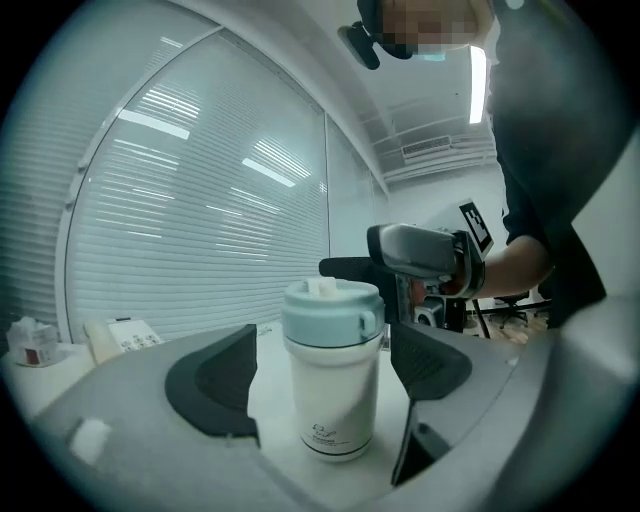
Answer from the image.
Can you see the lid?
yes
